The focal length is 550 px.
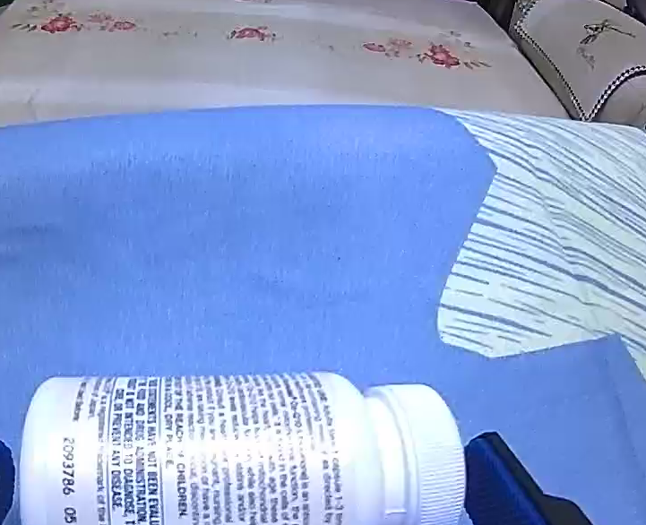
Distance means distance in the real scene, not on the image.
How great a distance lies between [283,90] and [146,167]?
1189mm

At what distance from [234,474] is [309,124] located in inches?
5.32

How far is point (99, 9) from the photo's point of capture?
1.570 metres

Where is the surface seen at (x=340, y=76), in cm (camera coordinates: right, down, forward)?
(5.7, -48.4, 138.7)

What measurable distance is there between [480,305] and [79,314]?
0.120 meters

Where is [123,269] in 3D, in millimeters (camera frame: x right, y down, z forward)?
(-57, 2, 152)

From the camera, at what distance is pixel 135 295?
14.8cm

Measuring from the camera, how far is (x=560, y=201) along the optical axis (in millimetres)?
200

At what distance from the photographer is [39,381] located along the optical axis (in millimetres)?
127

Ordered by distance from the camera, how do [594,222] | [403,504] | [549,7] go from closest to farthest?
[403,504] → [594,222] → [549,7]

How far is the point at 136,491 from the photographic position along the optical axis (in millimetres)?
80

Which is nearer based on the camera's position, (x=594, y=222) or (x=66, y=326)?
(x=66, y=326)

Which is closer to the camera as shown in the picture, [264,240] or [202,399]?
[202,399]

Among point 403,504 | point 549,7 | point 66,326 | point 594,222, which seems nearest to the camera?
point 403,504

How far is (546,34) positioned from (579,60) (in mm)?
216

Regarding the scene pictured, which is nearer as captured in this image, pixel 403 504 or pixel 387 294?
pixel 403 504

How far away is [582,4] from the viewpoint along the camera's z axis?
1.462 m

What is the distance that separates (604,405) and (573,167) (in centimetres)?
10.2

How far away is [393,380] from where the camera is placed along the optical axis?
148 mm

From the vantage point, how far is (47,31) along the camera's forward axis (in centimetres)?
141.6

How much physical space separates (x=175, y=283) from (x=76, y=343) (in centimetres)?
3.3

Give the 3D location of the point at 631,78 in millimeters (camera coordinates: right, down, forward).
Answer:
(813, -474, 1209)

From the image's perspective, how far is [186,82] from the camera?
1259mm
